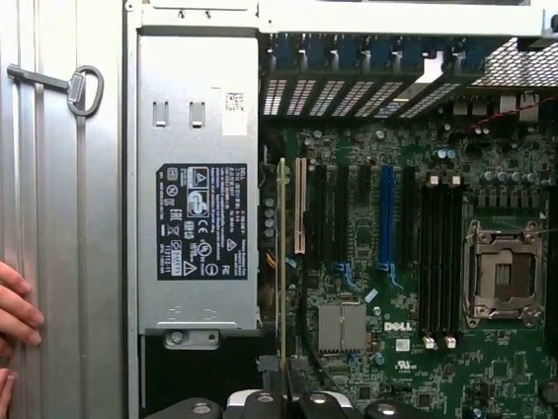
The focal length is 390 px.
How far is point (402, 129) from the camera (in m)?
0.363
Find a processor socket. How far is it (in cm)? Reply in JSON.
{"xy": [502, 259], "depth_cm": 36.5}
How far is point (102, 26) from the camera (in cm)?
36.8
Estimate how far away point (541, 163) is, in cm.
36.7
